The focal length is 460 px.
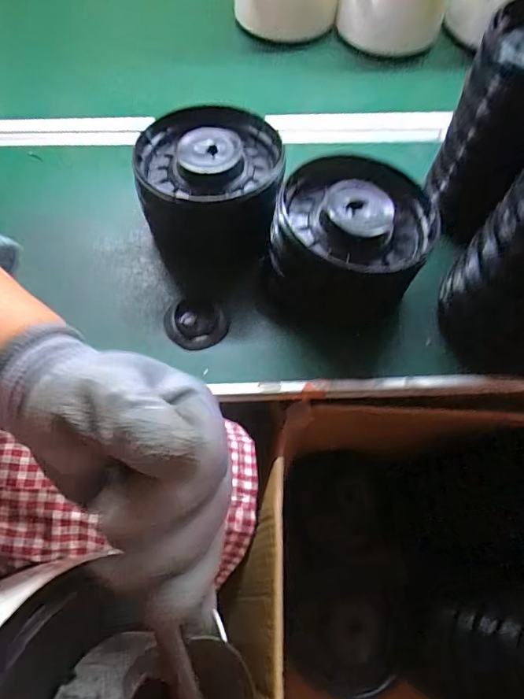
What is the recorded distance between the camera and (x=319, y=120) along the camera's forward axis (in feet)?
1.876

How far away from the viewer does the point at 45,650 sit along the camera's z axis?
206 mm

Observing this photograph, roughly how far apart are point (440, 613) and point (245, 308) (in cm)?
40.2

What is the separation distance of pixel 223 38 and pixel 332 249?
41.3cm

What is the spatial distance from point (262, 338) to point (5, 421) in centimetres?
26.7

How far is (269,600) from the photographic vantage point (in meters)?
0.399

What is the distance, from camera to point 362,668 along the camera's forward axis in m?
0.532

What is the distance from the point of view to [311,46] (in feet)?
2.062

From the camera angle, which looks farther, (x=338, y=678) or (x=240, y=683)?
(x=338, y=678)

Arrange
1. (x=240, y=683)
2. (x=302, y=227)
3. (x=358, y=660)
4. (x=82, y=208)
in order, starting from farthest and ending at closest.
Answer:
(x=82, y=208), (x=358, y=660), (x=302, y=227), (x=240, y=683)

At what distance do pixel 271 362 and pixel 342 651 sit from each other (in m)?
0.359

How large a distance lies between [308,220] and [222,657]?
13.42 inches

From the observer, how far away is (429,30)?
2.273 ft

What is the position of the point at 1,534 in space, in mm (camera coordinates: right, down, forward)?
(-161, 114, 286)

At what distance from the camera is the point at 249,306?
1.485 feet

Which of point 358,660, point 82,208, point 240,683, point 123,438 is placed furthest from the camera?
point 82,208

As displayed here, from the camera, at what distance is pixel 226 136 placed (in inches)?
17.22

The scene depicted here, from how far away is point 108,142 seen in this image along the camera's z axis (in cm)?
56.4

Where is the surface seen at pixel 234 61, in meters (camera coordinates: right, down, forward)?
(-0.038, -0.393, 0.631)

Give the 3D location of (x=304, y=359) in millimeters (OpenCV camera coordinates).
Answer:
(43, 10, 466)

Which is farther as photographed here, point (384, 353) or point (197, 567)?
point (384, 353)

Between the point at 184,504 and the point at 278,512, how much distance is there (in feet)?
0.921

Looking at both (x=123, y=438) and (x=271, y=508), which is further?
(x=271, y=508)
